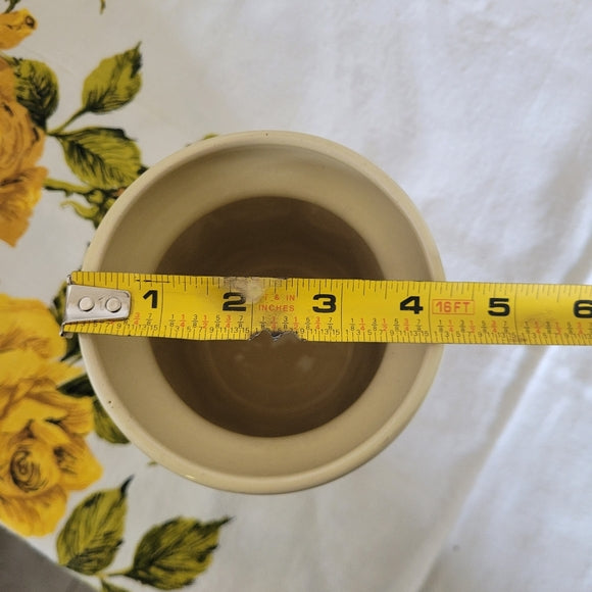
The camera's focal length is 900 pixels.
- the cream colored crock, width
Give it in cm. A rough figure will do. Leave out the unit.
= 10
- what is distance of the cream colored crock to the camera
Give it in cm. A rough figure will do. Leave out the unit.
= 27
